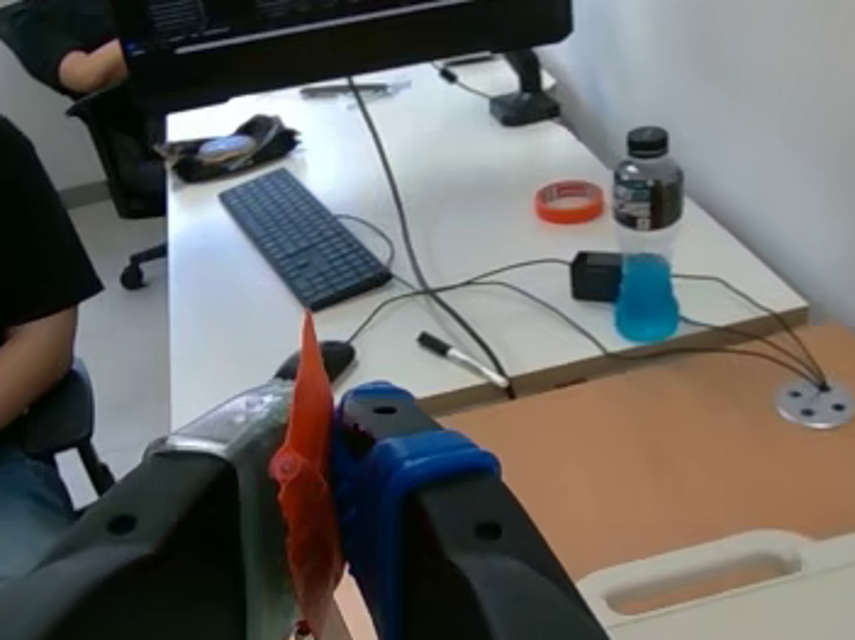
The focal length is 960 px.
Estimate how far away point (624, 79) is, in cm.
142.6
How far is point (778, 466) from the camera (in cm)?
85.3
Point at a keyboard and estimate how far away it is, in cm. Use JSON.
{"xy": [327, 268], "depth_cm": 119.9}
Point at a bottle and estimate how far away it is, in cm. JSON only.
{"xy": [646, 186], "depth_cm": 91.2}
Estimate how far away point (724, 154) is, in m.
1.19
